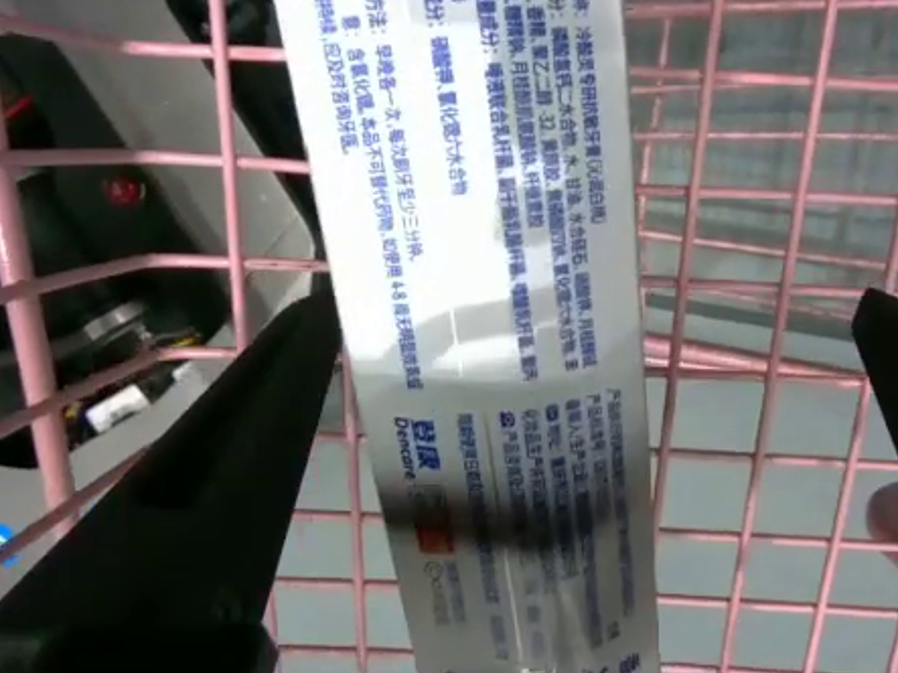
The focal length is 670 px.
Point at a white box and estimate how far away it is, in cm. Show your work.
Location: (485, 276)
Endpoints: (343, 335), (642, 314)
Size in pixels = sqrt((642 - 343)^2 + (335 - 314)^2) = 300 px
True size ≈ 4.0 cm
Distance = focal length * true size / size in pixels = 670 * 4.0 / 300 = 8.9 cm
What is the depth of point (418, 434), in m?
0.09
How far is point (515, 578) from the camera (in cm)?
9.8
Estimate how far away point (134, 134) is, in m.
0.52
